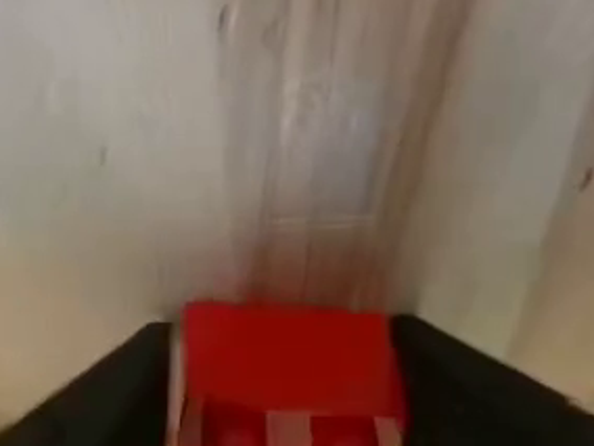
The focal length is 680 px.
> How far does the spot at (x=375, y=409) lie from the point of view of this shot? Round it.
9 cm.
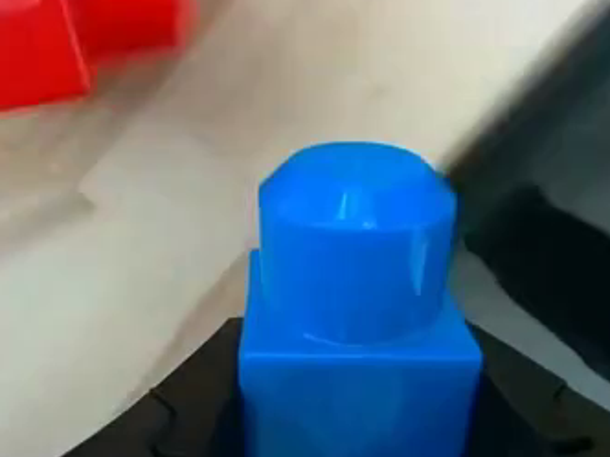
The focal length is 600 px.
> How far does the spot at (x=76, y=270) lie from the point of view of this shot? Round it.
14 cm.
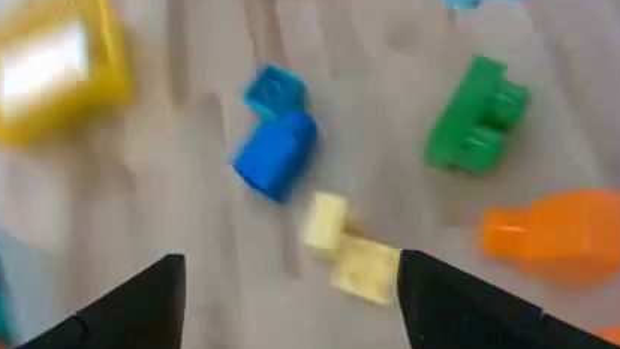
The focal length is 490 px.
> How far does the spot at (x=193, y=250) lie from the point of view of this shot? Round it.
33 cm.
